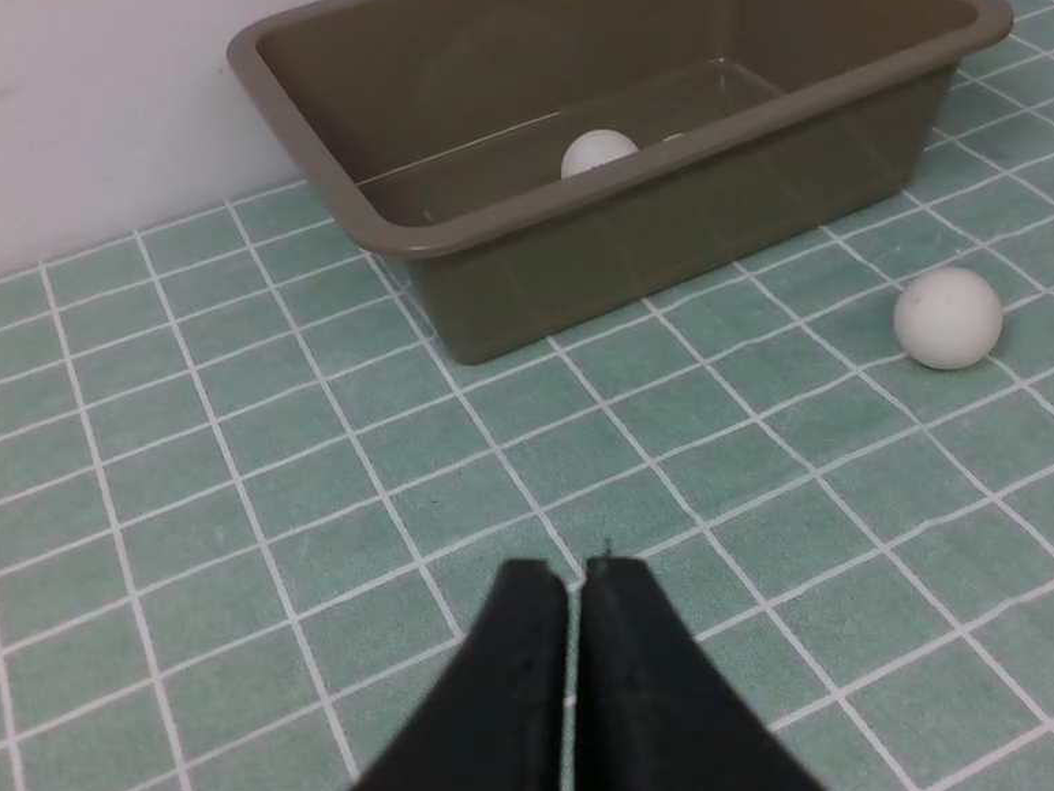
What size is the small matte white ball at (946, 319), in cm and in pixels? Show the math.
Real size ≈ 4.1 cm
Opposite edges: (910, 356), (986, 281)
Size in pixels = √((986 - 910)² + (356 - 281)²) = 107 px
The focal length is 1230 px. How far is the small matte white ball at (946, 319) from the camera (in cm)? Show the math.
Distance = focal length × real size / size in pixels = 1230 × 4.1 / 107 = 47.1 cm
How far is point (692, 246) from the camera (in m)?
0.54
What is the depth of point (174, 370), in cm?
55.3
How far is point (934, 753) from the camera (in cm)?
37.3
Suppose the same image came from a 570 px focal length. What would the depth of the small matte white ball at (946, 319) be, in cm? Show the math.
Distance = focal length × real size / size in pixels = 570 × 4.1 / 107 = 21.8 cm
